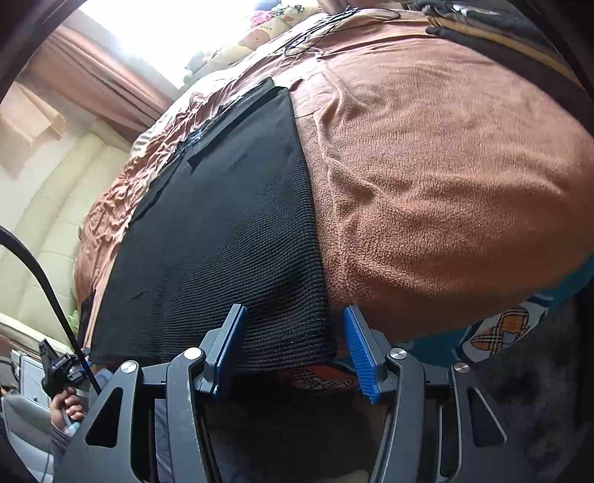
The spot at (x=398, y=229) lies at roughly 12.5 cm from the camera.
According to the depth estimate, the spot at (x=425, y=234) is 11.5 cm from the camera.
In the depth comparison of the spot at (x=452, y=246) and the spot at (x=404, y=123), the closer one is the spot at (x=452, y=246).
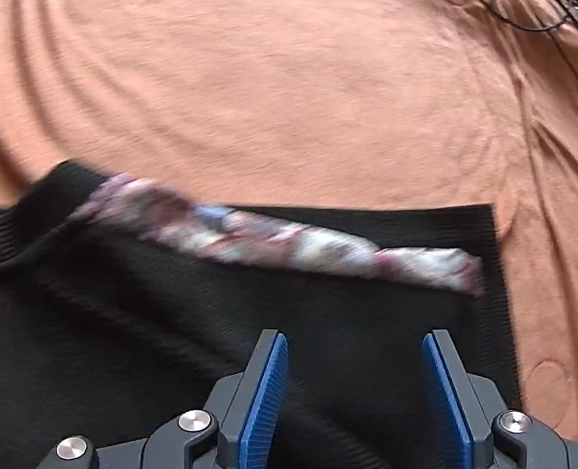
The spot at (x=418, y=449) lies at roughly 16.4 cm from the camera.
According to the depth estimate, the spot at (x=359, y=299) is 19.1 cm from the camera.
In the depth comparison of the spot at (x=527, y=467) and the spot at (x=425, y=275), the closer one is the spot at (x=527, y=467).
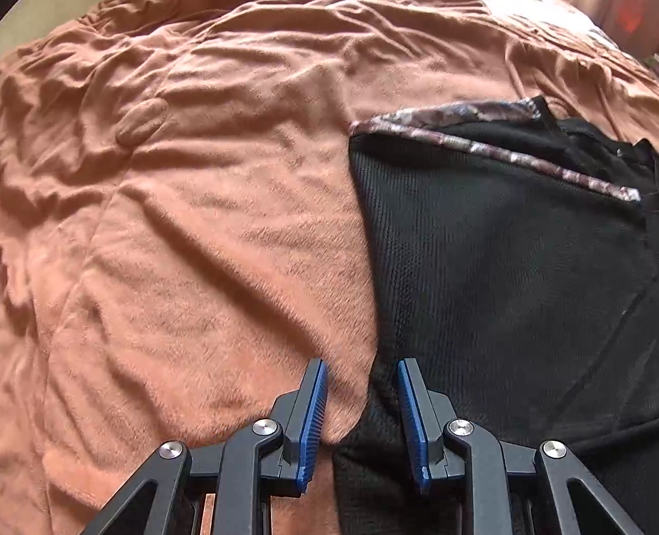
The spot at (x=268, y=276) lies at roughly 14.8 cm from the camera.
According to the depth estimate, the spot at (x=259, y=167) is 19.8 cm from the camera.
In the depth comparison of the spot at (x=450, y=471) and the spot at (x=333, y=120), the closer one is the spot at (x=450, y=471).
